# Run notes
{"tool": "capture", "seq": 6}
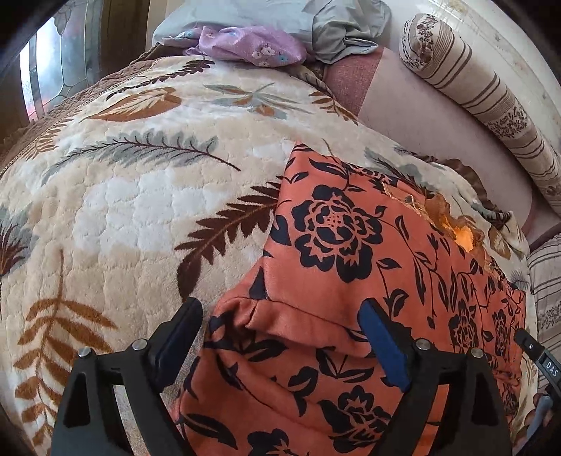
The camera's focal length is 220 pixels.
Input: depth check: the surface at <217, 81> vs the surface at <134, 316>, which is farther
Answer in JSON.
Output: {"estimate": "surface at <217, 81>"}
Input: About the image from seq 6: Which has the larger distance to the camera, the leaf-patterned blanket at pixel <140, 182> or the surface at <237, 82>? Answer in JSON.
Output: {"estimate": "surface at <237, 82>"}
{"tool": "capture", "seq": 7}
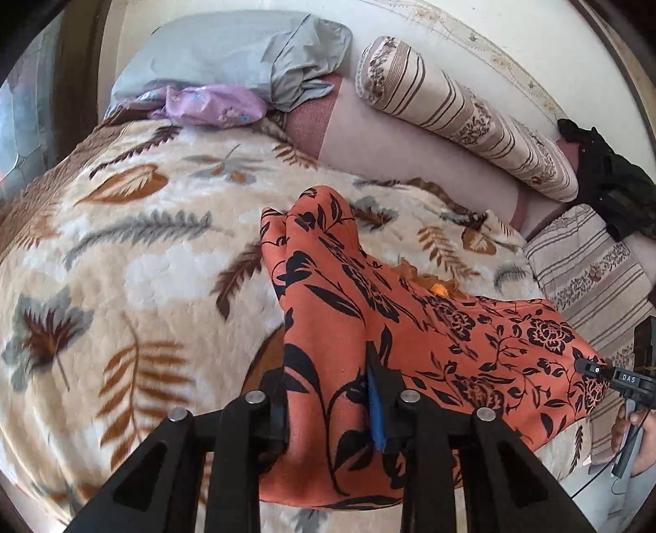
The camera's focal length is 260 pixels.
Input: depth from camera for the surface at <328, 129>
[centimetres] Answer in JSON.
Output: {"estimate_cm": 53.1}
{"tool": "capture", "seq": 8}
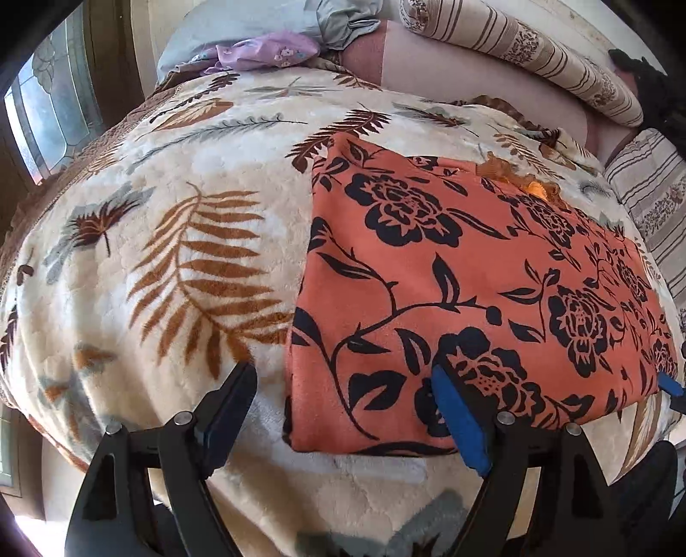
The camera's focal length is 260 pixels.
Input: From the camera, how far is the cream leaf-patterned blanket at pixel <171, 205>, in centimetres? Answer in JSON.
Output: {"estimate_cm": 18.0}
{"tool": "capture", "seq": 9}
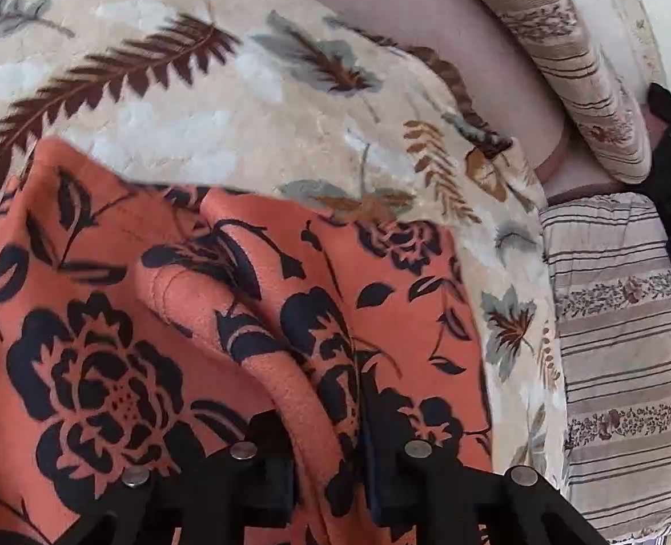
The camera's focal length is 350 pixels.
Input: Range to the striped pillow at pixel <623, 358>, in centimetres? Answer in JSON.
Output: {"estimate_cm": 50.1}
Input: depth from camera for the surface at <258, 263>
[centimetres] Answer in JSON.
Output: {"estimate_cm": 11.6}
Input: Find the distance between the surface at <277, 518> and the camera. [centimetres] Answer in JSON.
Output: {"estimate_cm": 6.4}
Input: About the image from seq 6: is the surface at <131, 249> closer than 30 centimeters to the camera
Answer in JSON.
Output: {"estimate": true}
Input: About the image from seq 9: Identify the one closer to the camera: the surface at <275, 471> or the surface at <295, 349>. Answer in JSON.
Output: {"estimate": "surface at <275, 471>"}
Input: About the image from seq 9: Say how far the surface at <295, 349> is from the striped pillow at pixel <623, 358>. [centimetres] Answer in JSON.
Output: {"estimate_cm": 71.4}
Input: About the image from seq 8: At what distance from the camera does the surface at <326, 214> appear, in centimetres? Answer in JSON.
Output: {"estimate_cm": 15.1}
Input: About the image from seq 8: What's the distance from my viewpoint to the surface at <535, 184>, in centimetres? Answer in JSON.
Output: {"estimate_cm": 25.1}
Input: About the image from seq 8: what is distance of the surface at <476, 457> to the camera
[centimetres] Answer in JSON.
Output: {"estimate_cm": 6.2}
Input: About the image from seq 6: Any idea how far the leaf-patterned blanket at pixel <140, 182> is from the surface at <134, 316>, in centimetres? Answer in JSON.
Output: {"estimate_cm": 11.3}
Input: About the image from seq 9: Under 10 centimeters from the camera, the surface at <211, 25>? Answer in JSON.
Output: {"estimate": false}
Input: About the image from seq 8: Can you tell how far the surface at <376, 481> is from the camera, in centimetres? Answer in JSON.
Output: {"estimate_cm": 10.3}
